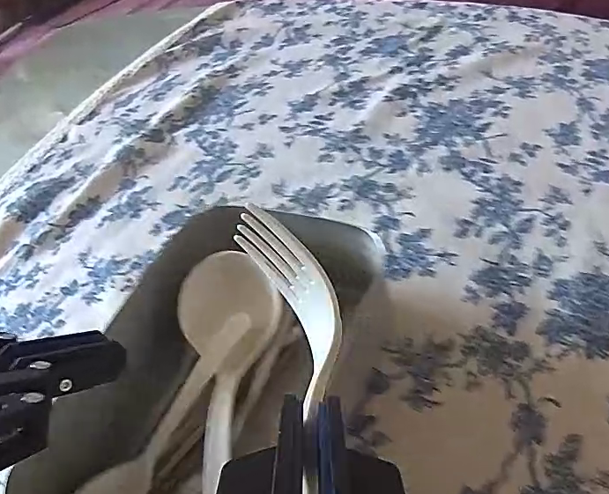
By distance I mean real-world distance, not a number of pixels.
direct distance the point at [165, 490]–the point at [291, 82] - 405 millimetres
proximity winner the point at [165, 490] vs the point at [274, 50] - the point at [165, 490]
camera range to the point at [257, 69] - 566 millimetres
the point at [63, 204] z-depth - 450 millimetres
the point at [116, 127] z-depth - 529 millimetres
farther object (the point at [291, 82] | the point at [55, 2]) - the point at [55, 2]
